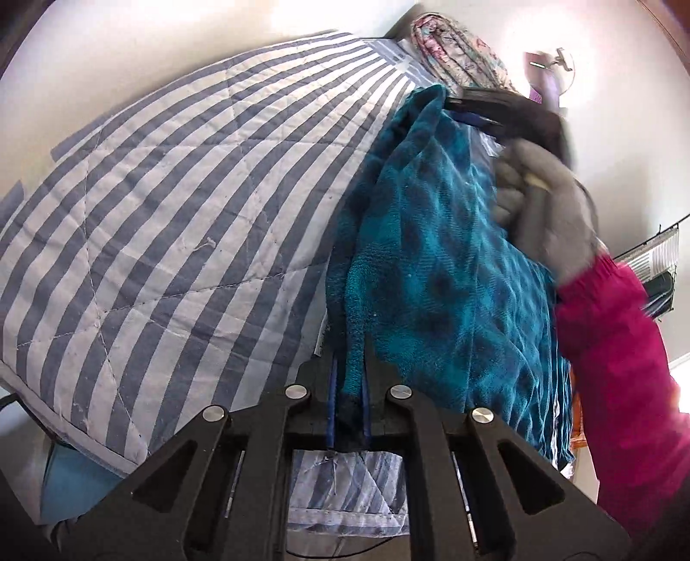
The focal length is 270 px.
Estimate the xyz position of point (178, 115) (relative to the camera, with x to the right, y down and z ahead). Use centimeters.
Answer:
(-11.6, -11.2, 13.7)

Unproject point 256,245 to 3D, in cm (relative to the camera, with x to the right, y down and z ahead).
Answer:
(-5.0, -1.6, 14.6)

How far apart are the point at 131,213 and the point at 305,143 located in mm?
146

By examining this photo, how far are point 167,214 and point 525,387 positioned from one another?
0.373 metres

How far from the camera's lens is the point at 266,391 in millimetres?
122

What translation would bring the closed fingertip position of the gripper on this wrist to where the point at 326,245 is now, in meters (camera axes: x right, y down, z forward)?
(-0.011, -0.054, 0.046)

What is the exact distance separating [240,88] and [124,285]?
0.610 feet

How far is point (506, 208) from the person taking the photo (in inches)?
8.44

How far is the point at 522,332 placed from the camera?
0.308 meters

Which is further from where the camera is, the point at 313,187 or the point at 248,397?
the point at 313,187

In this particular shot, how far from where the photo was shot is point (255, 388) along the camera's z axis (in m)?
0.119

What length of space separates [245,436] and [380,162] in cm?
24.4

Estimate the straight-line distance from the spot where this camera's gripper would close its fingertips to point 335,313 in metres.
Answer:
0.023

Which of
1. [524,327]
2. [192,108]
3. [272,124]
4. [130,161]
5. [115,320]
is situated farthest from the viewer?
[524,327]

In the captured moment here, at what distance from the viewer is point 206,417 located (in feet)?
0.207

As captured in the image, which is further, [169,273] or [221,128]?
[221,128]

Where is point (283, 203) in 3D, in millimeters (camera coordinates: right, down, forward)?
(-39, -47, 167)

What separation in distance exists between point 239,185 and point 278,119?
0.083 meters

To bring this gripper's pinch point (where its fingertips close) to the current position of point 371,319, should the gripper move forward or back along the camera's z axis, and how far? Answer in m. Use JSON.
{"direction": "forward", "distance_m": 0.028}

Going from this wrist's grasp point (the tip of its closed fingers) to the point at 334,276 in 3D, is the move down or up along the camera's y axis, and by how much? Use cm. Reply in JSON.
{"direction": "up", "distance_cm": 3.4}

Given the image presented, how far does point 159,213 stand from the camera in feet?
0.381

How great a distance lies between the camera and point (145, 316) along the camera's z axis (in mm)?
98

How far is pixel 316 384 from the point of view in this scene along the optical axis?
8.5cm

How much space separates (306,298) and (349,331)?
3.3cm

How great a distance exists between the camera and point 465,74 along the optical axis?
0.844 meters

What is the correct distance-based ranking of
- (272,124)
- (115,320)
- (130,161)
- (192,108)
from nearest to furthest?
(115,320), (130,161), (192,108), (272,124)

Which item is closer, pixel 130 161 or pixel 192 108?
pixel 130 161
